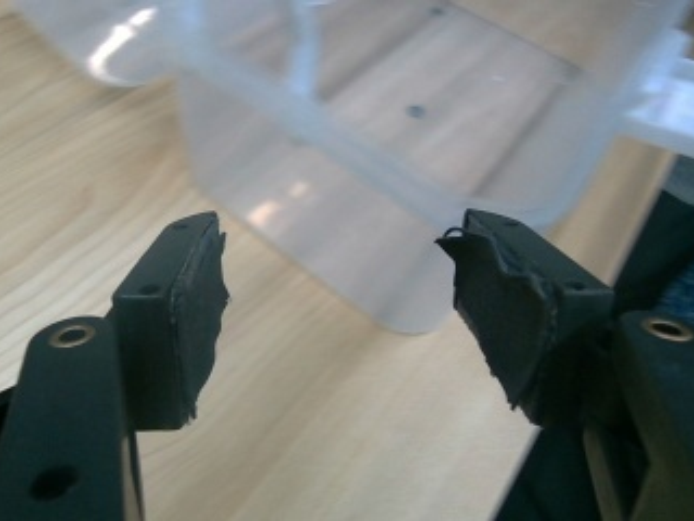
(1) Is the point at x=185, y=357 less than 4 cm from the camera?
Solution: No.
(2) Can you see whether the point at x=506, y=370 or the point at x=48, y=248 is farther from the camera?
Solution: The point at x=48, y=248.
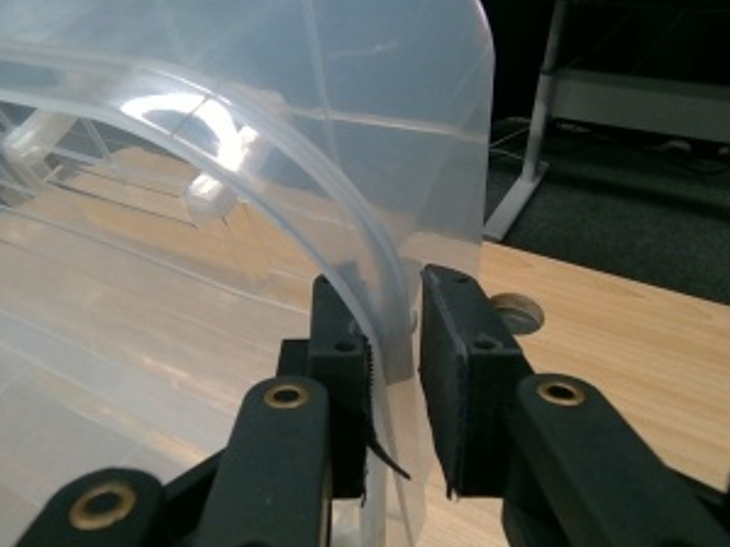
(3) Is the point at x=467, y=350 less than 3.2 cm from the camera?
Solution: No.
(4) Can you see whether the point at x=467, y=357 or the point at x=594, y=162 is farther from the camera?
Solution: The point at x=594, y=162.
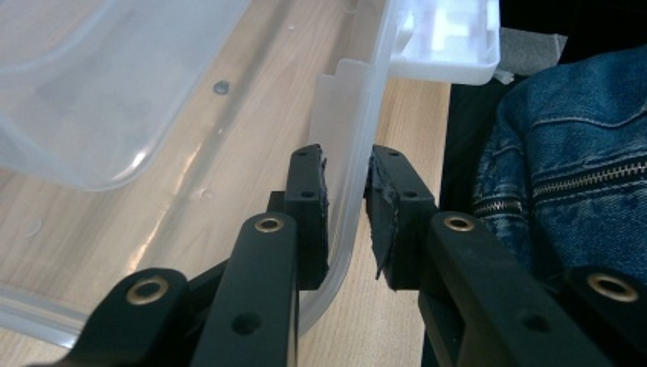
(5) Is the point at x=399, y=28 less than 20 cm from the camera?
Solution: Yes.
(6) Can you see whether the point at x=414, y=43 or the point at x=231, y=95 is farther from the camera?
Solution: The point at x=231, y=95.
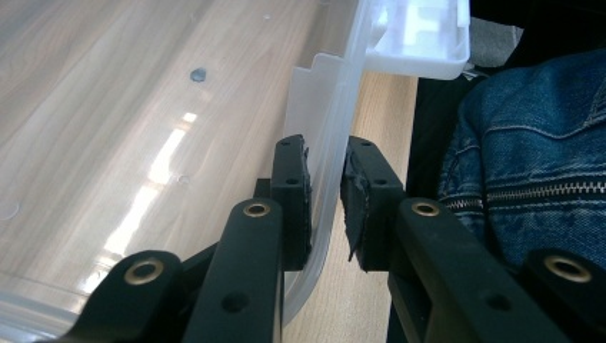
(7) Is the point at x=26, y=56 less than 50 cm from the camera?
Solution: Yes.
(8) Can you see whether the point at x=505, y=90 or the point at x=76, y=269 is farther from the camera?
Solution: The point at x=505, y=90.
